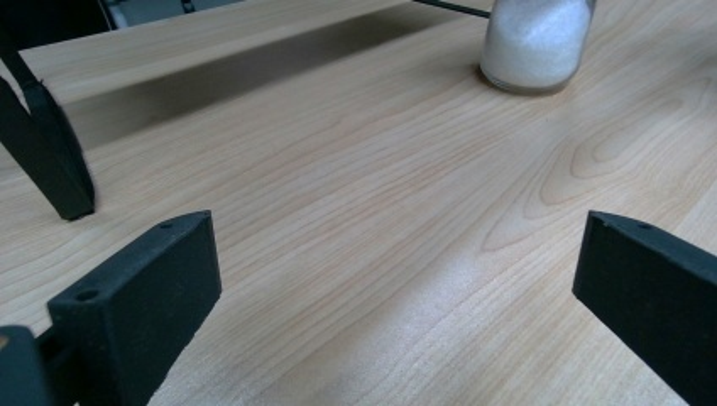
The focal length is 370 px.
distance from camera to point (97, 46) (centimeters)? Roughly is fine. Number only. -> 28
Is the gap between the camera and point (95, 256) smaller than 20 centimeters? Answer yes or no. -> yes
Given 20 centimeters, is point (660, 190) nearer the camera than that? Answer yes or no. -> yes
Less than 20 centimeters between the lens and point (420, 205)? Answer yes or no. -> yes
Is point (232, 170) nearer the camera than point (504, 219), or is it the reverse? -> point (504, 219)
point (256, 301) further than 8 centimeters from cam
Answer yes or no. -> yes
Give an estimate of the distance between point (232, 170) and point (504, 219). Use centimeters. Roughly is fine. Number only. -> 11
